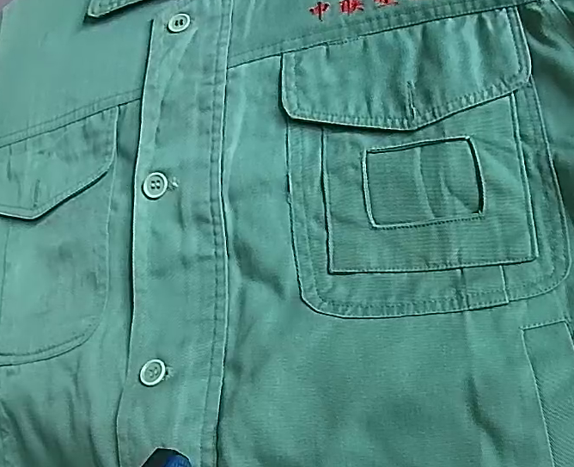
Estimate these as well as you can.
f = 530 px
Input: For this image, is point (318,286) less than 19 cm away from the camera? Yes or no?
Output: no
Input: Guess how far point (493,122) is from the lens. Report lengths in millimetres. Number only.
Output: 240
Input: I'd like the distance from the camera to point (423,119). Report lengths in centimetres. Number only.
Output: 25.2
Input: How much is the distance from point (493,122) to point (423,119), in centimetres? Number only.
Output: 3.5
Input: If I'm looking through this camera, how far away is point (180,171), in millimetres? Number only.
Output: 301
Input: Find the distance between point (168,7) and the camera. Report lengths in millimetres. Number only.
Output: 331
